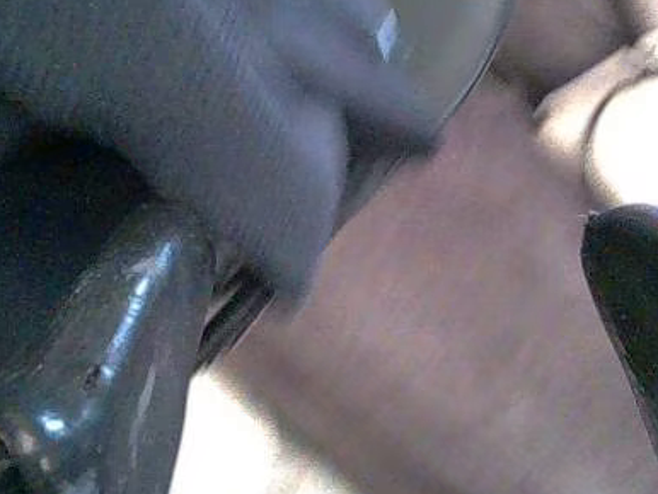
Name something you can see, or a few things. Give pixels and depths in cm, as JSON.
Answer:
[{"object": "dark garment", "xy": [53, 48], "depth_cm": 7.5}]

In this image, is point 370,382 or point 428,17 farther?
point 370,382

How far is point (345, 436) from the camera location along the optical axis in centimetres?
85.1

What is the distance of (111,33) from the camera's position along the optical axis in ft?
0.25

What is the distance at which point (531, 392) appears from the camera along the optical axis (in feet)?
2.40

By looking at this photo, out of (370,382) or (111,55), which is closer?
(111,55)

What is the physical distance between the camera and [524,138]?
2.914 ft

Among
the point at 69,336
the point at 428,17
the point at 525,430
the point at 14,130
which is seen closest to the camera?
the point at 69,336

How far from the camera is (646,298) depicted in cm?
8.9

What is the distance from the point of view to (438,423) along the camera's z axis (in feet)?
2.43

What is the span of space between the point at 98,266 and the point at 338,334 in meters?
0.67

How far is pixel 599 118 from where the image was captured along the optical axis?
0.87 meters

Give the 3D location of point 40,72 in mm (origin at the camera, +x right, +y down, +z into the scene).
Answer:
(-32, -19, 75)

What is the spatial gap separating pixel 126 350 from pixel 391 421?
0.73m

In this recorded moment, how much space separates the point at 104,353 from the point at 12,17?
0.04m

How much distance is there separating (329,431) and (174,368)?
80.9cm

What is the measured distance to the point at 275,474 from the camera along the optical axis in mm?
999

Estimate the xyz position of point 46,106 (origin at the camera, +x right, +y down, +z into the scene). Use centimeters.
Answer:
(-3.2, -1.6, 7.5)
